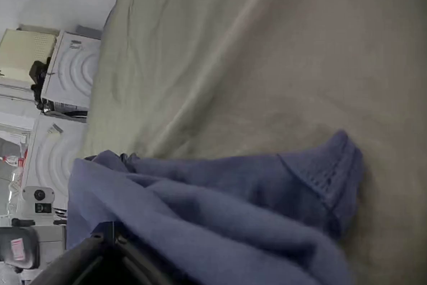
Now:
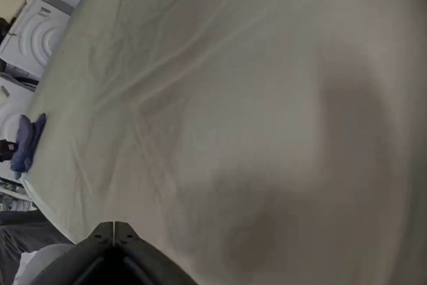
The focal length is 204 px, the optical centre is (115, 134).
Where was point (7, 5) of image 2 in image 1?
[39, 48]
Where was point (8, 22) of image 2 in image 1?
[44, 63]
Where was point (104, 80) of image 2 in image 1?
[125, 111]
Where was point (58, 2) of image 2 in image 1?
[86, 30]
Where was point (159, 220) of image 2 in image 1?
out of view
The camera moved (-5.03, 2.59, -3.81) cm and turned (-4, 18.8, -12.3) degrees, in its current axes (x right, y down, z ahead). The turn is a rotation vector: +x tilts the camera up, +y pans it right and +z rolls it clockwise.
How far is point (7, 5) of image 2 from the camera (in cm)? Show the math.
Match in image 1: (39, 48)
Lens distortion: too large to triangulate
Depth by eye ≈ 118.5 cm
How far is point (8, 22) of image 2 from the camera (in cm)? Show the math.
Match in image 1: (44, 63)
Lens distortion: too large to triangulate
Depth by eye ≈ 118.9 cm
